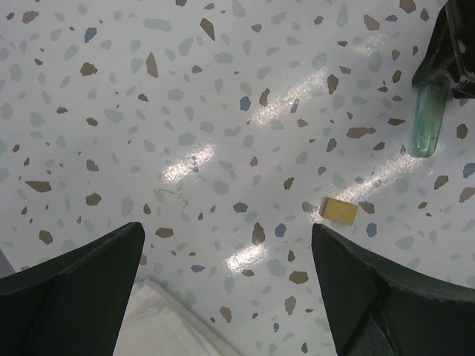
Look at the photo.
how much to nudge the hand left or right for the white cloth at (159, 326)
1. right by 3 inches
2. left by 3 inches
2
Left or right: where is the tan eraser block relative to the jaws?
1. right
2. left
1
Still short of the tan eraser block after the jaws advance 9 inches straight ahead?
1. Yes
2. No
2
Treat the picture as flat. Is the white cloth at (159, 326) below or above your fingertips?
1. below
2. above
1
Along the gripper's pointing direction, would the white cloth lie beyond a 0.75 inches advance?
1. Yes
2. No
2
